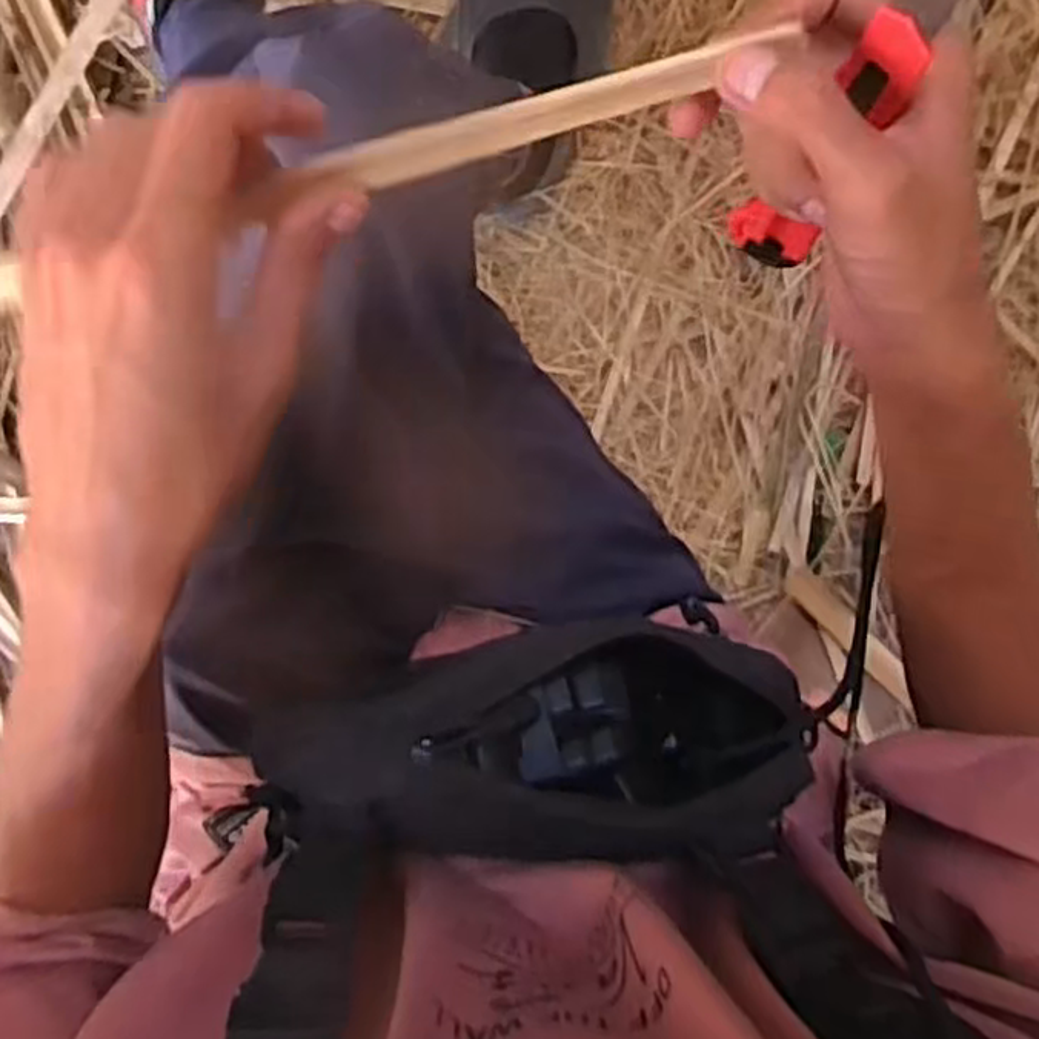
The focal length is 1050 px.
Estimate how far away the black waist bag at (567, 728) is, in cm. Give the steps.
Endpoints: (251, 748), (810, 748)
Physical span ≈ 24.8 cm
Span in pixels = 810 - 251 = 559 px
Depth = focal length × physical span / span in pixels = 1050 × 24.8 / 559 = 46.6 cm
